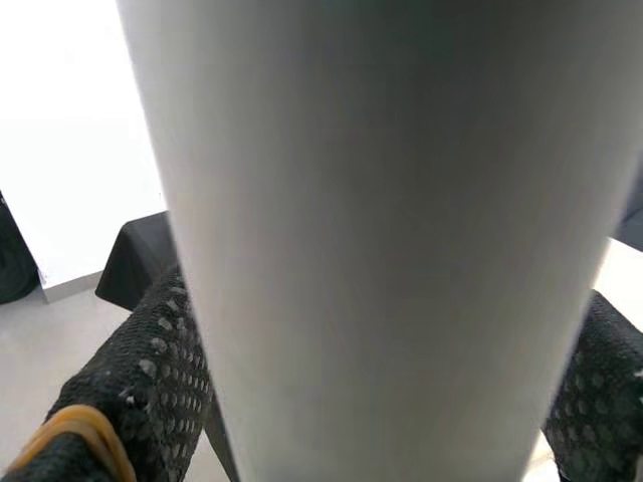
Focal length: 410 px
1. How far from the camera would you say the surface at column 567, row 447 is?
0.066 m from the camera.
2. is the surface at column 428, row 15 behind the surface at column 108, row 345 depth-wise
No.
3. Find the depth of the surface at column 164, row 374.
Close to 0.061 m.
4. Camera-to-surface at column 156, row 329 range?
Around 0.063 m.
